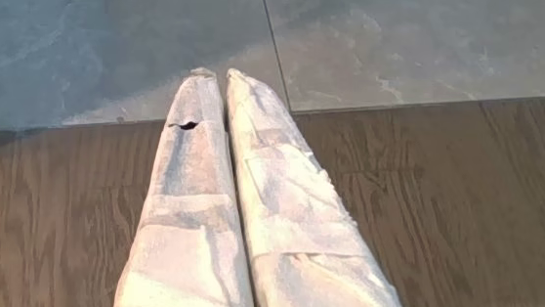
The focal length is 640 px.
How do the point at 104,77 and the point at 25,196 compare, which is closer to the camera?
A: the point at 25,196
B: the point at 104,77
Answer: A: the point at 25,196
Measure the point at 25,196 to the point at 348,89, straight line.
A: 563 millimeters
B: 1003 millimeters
Answer: A: 563 millimeters
Quick one: depth of the point at 355,79?
A: 290 millimeters
B: 572 millimeters
C: 1125 millimeters
D: 2214 millimeters
Answer: C: 1125 millimeters
Could you estimate how far the point at 348,89 is from the camera?
A: 1109 millimeters
B: 2154 millimeters
C: 571 millimeters
Answer: A: 1109 millimeters
depth from camera for the point at 402,244
A: 1699 millimeters
B: 5860 millimeters
C: 3156 millimeters
D: 915 millimeters
Answer: D: 915 millimeters
